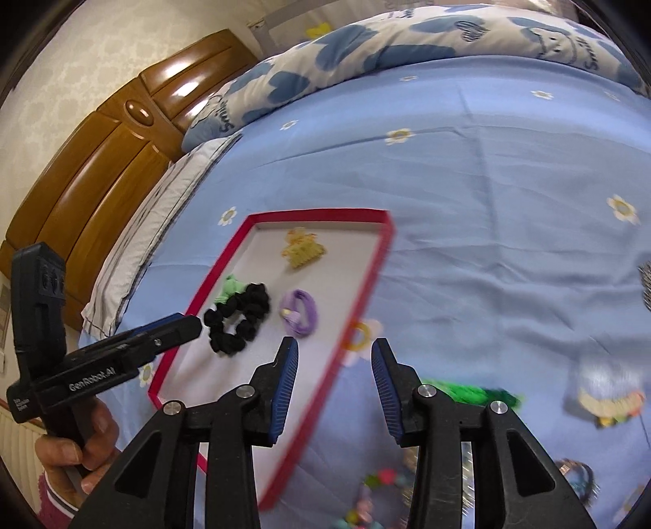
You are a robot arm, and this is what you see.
[INFO] distance camera to the spot at (400, 203): 254 mm
[INFO] distance the spot at (387, 464) to the spot at (449, 133): 381 mm
[INFO] the spot at (264, 348) observed depth: 231 mm
[INFO] distance from camera to the spot at (449, 133): 278 mm
[INFO] sensor-to-spot at (270, 276) distance: 284 mm
[INFO] the spot at (387, 464) camera depth: 133 mm
[INFO] distance camera to the spot at (240, 388): 78 mm
